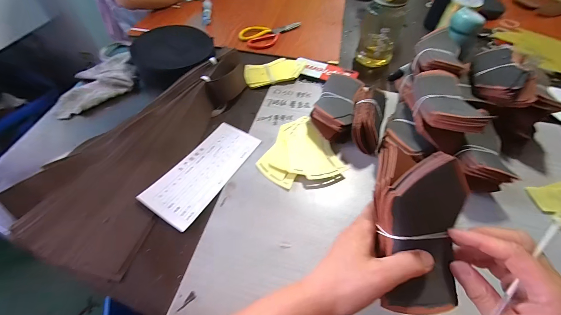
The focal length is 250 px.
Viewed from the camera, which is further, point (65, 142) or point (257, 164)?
point (65, 142)

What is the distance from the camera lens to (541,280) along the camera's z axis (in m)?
0.190

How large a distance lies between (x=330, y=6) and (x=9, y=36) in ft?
4.735

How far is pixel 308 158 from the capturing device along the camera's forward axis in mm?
442

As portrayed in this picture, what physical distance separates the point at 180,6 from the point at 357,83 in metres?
0.703

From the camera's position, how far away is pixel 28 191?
382 mm

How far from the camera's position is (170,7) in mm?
834

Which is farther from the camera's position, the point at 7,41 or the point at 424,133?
the point at 7,41

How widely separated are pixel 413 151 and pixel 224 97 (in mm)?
382

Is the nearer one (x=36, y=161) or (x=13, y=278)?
(x=36, y=161)

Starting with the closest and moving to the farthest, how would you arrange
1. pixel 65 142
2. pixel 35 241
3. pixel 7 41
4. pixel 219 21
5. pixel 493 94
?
pixel 35 241
pixel 493 94
pixel 65 142
pixel 219 21
pixel 7 41

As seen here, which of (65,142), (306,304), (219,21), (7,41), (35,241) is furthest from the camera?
(7,41)

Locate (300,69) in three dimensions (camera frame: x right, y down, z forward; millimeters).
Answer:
(48, -214, 596)

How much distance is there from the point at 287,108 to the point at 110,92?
1.284 feet

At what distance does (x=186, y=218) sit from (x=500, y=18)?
1288 mm

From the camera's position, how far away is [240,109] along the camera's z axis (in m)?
0.530

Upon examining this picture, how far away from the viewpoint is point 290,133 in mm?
478

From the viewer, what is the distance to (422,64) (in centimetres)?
47.5

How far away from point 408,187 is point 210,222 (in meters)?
0.278

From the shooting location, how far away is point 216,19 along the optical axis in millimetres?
775

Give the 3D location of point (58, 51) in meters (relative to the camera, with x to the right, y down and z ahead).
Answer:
(-1.453, -0.695, 1.603)

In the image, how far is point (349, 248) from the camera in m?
0.236

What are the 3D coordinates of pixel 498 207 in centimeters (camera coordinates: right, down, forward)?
(36.2, 8.4, 40.7)
